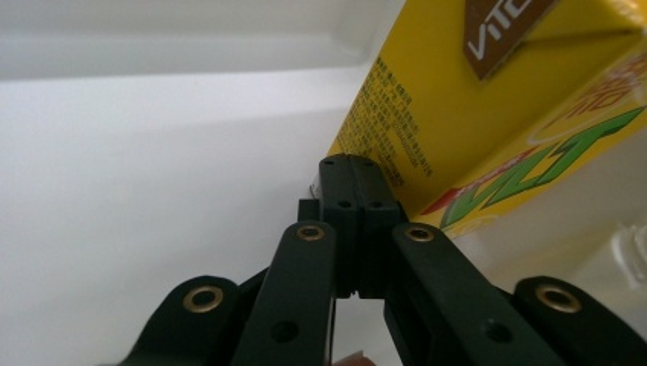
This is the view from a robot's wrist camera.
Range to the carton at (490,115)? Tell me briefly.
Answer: Close to 6.3 centimeters.
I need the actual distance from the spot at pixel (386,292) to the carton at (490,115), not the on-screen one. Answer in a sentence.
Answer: It comes to 4.7 centimeters.
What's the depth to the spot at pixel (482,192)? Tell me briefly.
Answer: Close to 8.3 centimeters.
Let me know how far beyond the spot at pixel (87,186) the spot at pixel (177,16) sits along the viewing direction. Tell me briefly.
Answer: Approximately 3.9 centimeters.
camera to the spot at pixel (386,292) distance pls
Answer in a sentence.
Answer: That's 8.1 centimeters.
